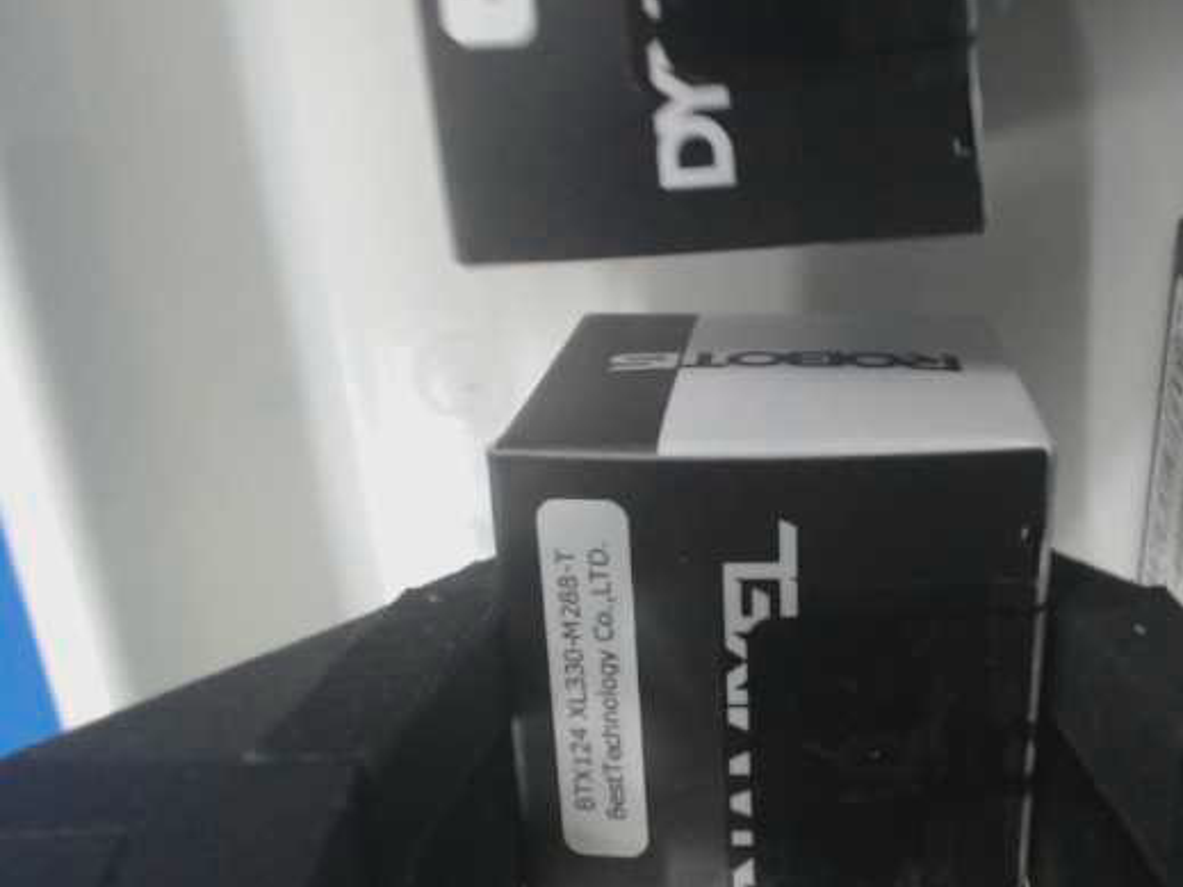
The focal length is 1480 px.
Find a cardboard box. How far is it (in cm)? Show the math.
Position in the image: (584, 147)
Endpoints: (438, 122), (975, 105)
Size in the image = sqrt((975 - 438)^2 + (122 - 105)^2) = 537 px
Physical size ≈ 4.5 cm
Depth = focal length * physical size / size in the image = 1480 * 4.5 / 537 = 12.4 cm
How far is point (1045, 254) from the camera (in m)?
0.179
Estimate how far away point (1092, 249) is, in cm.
17.8
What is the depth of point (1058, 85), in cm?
17.1
